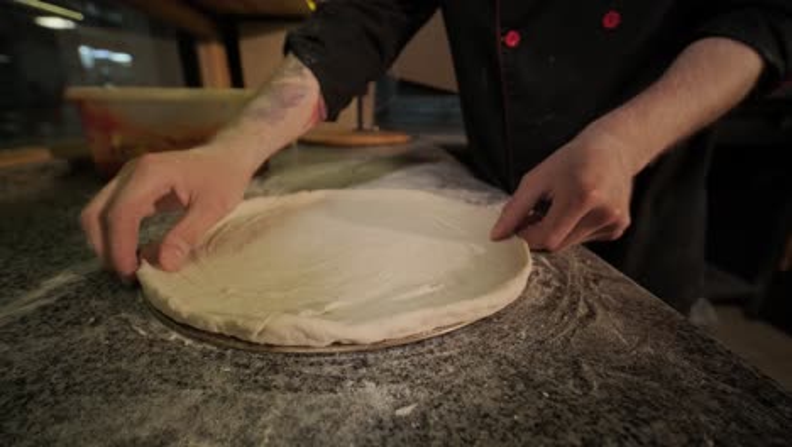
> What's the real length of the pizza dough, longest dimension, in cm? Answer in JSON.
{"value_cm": 33.3}
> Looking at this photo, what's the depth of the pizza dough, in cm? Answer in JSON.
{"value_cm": 45.8}
